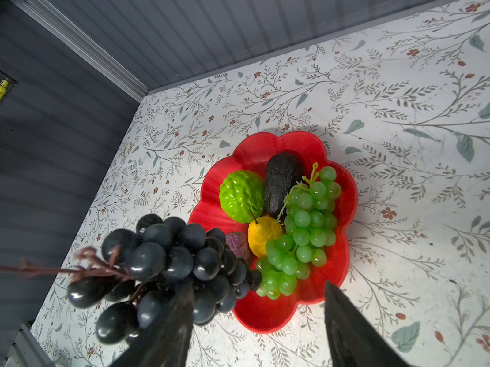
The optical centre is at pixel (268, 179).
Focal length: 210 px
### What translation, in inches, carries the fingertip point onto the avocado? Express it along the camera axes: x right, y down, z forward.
(1.3, -2.6, 7.5)

